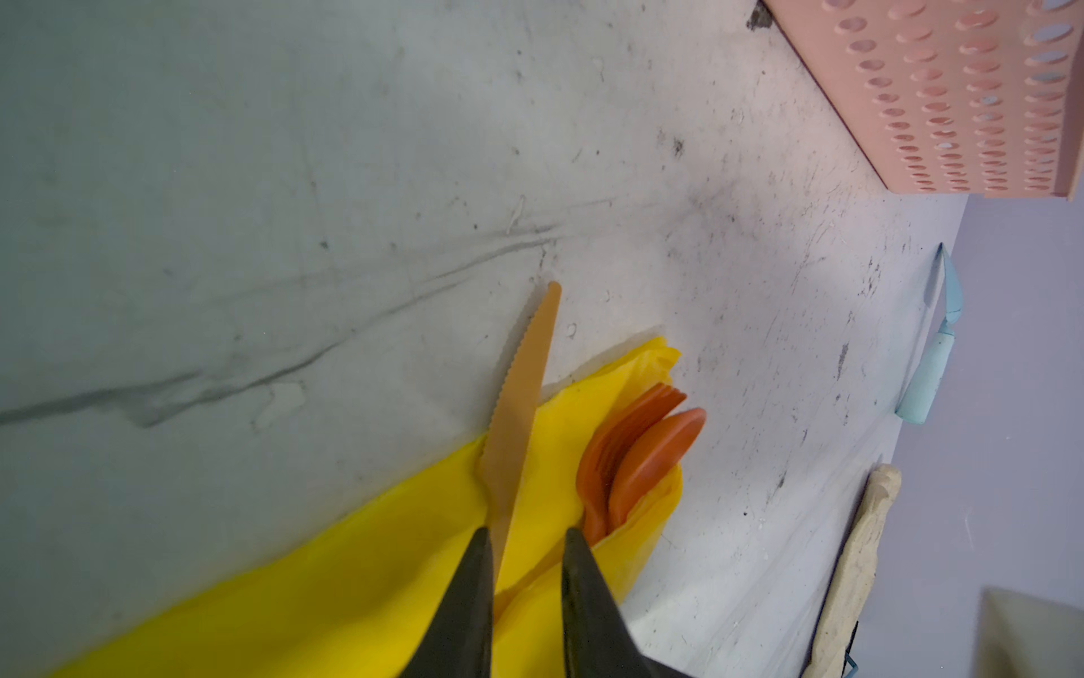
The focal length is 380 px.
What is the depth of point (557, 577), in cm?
12.2
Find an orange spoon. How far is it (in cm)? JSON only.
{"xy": [660, 448], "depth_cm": 12.5}
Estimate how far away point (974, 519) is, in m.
0.488
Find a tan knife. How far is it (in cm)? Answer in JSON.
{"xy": [517, 401], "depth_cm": 10.5}
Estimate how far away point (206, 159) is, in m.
0.063
